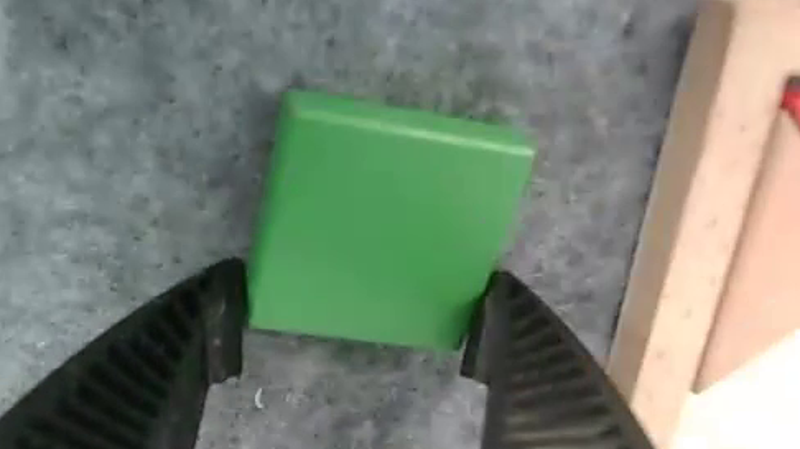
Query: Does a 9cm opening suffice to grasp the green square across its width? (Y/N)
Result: Y.
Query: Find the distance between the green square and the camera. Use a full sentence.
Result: Relative to the camera, the green square sits at a depth of 10.3cm.
